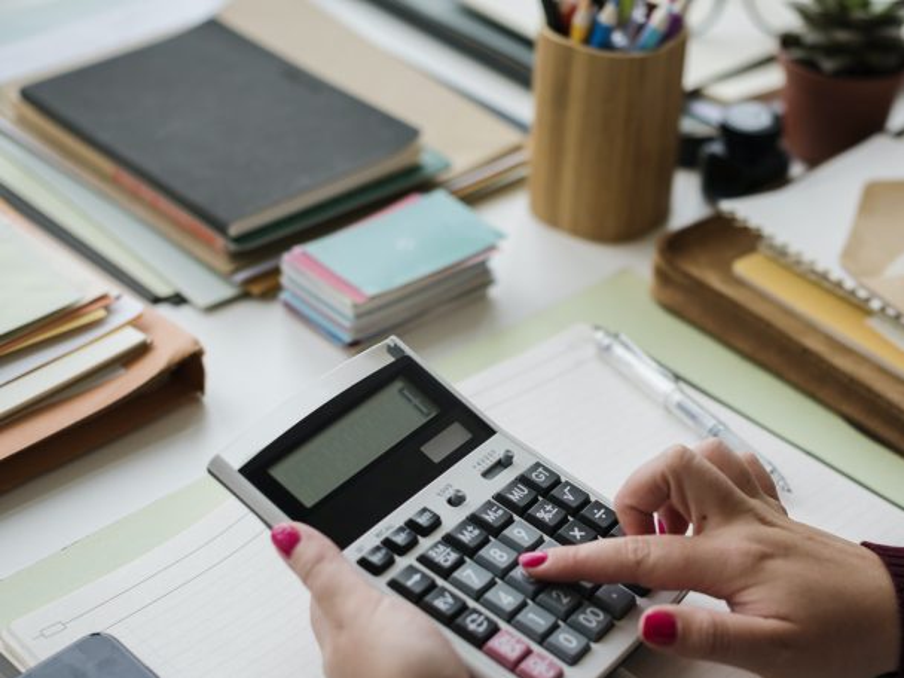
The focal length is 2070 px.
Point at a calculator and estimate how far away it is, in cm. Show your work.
Pixel: (445, 521)
Edge pixels: (293, 400), (619, 659)
Size in pixels = √((619 - 293)² + (659 - 400)²) = 416 px
Real size ≈ 17.1 cm
Distance from the camera = focal length · real size / size in pixels = 2070 · 17.1 / 416 = 85.1 cm
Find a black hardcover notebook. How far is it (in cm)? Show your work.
Pixel: (226, 128)
Edge pixels: (24, 89), (414, 164)
Size in pixels = √((414 - 24)² + (164 - 89)²) = 397 px
Real size ≈ 21.0 cm
Distance from the camera = focal length · real size / size in pixels = 2070 · 21.0 / 397 = 109.5 cm
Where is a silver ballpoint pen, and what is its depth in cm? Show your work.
Pixel: (672, 394)
Edge pixels: (595, 332), (791, 489)
Size in pixels = √((791 - 595)² + (489 - 332)²) = 251 px
Real size ≈ 12.1 cm
Distance from the camera = focal length · real size / size in pixels = 2070 · 12.1 / 251 = 99.8 cm
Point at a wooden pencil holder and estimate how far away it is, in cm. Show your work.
Pixel: (604, 137)
Edge pixels: (598, 240), (608, 51)
Size in pixels = √((608 - 598)² + (240 - 51)²) = 189 px
Real size ≈ 9.8 cm
Distance from the camera = focal length · real size / size in pixels = 2070 · 9.8 / 189 = 107.3 cm
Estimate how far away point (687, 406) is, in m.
0.979
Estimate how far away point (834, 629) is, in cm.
83.9
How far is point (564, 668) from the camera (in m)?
0.820
